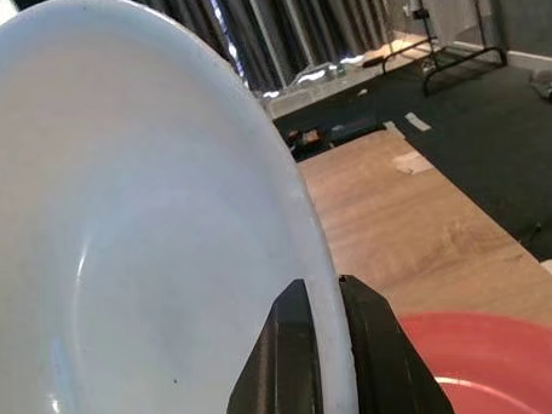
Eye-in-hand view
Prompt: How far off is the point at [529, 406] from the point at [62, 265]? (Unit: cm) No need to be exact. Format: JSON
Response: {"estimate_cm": 19}

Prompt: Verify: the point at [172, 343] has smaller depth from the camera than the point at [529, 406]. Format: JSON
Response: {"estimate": true}

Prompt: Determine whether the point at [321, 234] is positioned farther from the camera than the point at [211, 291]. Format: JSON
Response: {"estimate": false}

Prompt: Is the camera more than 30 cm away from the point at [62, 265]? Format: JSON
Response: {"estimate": false}

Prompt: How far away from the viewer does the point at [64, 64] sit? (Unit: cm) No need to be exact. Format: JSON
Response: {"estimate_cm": 12}

